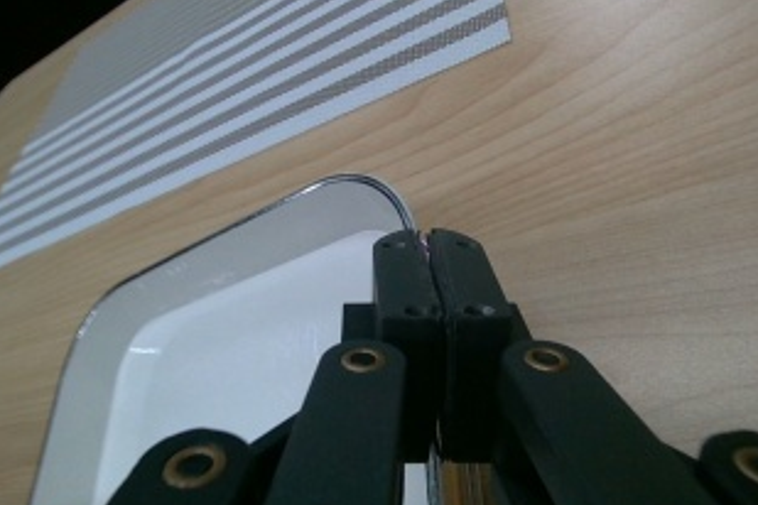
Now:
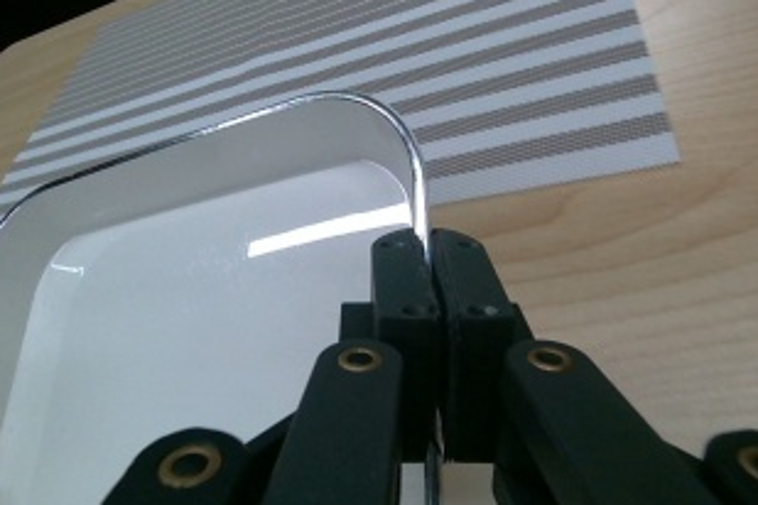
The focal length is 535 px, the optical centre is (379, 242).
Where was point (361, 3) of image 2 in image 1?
out of view
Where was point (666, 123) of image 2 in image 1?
[503, 12]
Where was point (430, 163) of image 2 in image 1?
[322, 91]
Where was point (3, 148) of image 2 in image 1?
[2, 165]
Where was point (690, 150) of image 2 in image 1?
[520, 29]
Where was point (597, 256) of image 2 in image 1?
[441, 130]
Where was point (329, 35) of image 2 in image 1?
[253, 9]
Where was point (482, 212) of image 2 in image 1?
[358, 119]
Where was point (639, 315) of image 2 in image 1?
[468, 168]
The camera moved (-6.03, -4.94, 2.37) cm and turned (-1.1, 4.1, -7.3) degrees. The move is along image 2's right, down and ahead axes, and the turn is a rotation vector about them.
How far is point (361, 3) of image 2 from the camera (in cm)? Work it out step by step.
In image 1: out of view, so can't triangulate
Depth by eye ≈ 34.1 cm
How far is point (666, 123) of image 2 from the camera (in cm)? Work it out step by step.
In image 1: (503, 12)
Lens distortion: small
With the camera's turn undone = (503, 12) rotated by (1.1, -4.1, 7.3) degrees = (493, 19)
Parallax in x = 493 - 666 = -173 px
Pixels from centre = 493 - 379 = 114 px
Depth = (focal length · move right - pixels from centre · move ahead) / parallax = (535 · (-6.03) - 114 · 2.37) / (-173) = (-3226.05 - 270.18) / (-173) = -3496.23 / (-173) = 20.2 cm
